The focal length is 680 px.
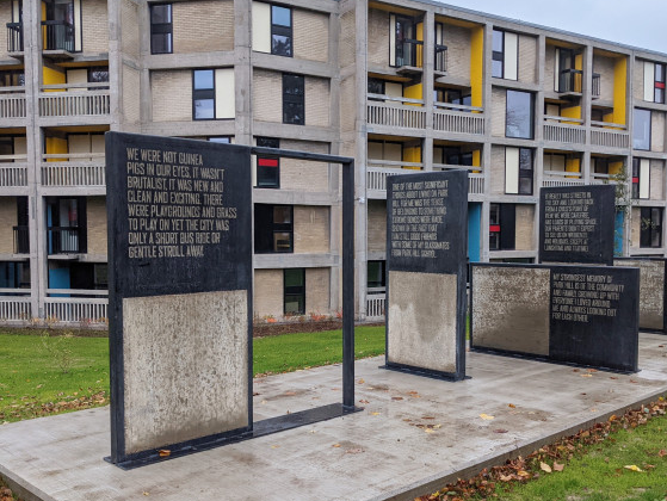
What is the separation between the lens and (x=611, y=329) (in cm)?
1250

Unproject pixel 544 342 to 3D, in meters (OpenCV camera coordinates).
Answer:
(4.29, 1.88, 13.53)

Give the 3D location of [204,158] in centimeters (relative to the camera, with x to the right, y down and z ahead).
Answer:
(-151, -108, 806)

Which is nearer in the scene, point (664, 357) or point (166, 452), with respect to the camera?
point (166, 452)

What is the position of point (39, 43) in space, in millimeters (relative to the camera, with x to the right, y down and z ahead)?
(-11617, -8193, 27606)

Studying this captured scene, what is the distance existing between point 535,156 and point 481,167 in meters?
4.19

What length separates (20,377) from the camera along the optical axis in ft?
47.5

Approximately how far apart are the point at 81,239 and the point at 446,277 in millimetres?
21608

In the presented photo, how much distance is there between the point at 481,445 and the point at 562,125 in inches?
1176

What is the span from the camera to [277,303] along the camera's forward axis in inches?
1147

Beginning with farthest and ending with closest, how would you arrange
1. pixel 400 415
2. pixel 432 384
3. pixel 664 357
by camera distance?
pixel 664 357
pixel 432 384
pixel 400 415

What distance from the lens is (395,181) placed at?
12787 mm

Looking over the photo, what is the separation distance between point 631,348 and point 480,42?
22.7 metres

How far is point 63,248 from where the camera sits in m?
29.1

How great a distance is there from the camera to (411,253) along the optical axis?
12.5 metres

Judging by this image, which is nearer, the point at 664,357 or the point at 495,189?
the point at 664,357

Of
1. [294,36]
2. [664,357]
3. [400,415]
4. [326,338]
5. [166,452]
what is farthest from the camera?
[294,36]

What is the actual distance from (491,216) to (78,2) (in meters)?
20.7

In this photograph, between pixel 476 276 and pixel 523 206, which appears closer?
pixel 476 276

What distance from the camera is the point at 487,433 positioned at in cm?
835

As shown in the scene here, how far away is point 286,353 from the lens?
56.9 feet

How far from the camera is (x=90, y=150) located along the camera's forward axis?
29.3 meters

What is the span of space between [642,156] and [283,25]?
22.0m
